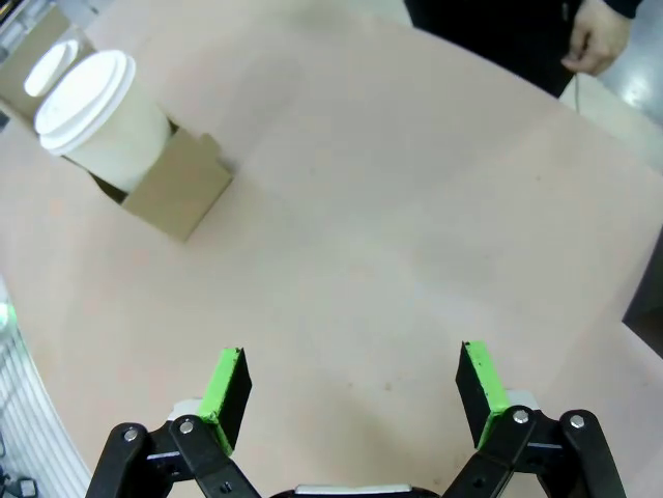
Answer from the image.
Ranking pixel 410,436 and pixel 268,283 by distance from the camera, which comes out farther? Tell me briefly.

The more distant is pixel 268,283.

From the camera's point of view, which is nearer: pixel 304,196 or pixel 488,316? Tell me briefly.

It looks like pixel 488,316 is nearer.

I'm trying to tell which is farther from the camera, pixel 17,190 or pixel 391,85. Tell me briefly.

The more distant is pixel 17,190.

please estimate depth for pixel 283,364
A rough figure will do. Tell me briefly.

It's about 29 centimeters away.

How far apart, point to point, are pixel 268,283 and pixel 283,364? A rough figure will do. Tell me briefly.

7 centimeters or so.

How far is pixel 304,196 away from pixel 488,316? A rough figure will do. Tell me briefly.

Around 18 centimeters.

